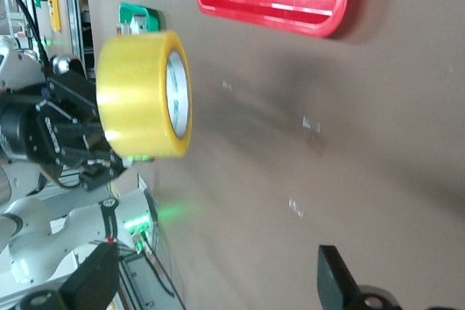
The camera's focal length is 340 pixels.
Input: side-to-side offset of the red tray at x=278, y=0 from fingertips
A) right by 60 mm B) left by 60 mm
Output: A) right by 60 mm
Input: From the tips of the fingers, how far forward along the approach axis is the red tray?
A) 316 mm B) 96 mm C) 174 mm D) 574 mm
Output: A) 316 mm
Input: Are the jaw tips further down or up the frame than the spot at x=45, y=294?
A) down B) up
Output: B) up
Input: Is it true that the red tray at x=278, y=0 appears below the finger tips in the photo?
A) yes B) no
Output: B) no
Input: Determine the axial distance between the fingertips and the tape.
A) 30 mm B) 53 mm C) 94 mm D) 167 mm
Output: C) 94 mm
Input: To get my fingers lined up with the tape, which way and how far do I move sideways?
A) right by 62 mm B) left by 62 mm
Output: B) left by 62 mm
